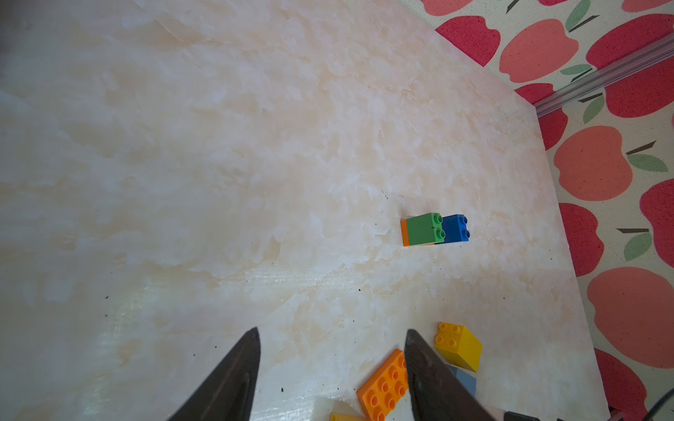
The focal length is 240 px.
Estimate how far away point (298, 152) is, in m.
0.254
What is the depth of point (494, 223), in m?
0.425
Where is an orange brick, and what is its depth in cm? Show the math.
Location: (382, 391)
Opposite edges: (373, 375), (399, 399)
Apparent span = √((399 − 373)² + (399 − 375)²) = 35 px
Physical span ≈ 3.6 cm
Depth = focal length × physical span ÷ apparent span = 240 × 3.6 ÷ 35 = 24.7 cm
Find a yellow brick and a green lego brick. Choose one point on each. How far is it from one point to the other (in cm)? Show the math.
Yellow brick: pixel (460, 347), depth ≈ 26.7 cm
Green lego brick: pixel (424, 231), depth ≈ 27.3 cm
Offset across the image ≈ 12.8 cm
Depth offset = 27.3 − 26.7 = 0.6 cm
Straight-line distance = √(offset across the image² + depth offset²) = √(12.8² + 0.6²) = 12.8 cm
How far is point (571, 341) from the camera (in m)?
0.475
